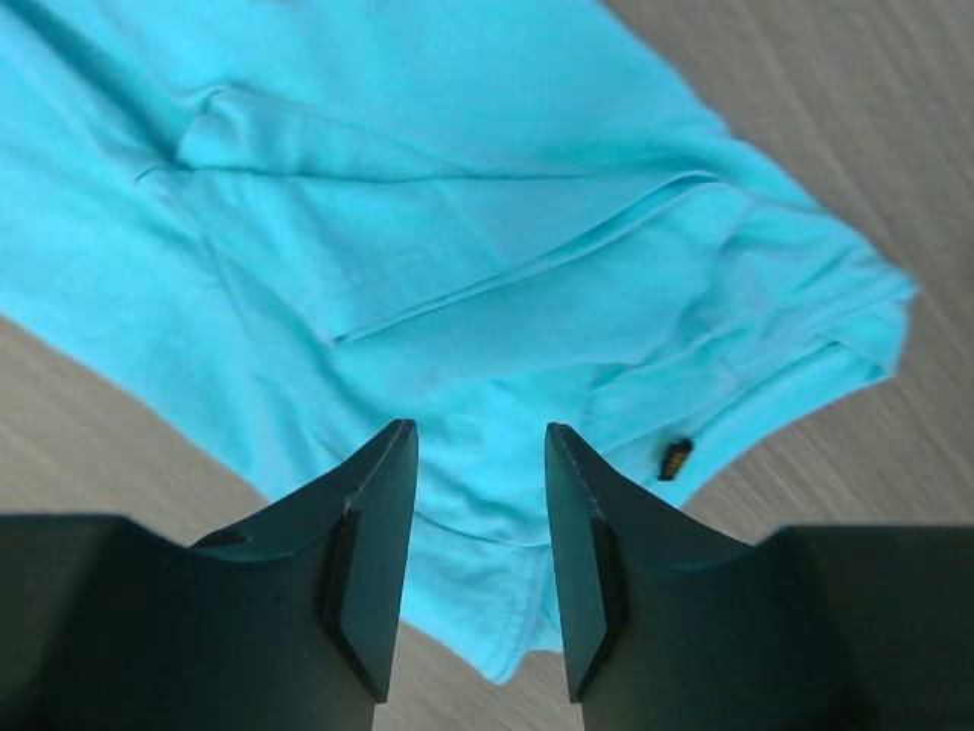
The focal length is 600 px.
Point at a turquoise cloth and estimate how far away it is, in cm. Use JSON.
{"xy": [309, 221], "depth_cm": 20.0}
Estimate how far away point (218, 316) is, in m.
0.218
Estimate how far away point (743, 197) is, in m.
0.216
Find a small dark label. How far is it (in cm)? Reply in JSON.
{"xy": [677, 450], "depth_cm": 24.4}
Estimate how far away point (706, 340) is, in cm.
22.5
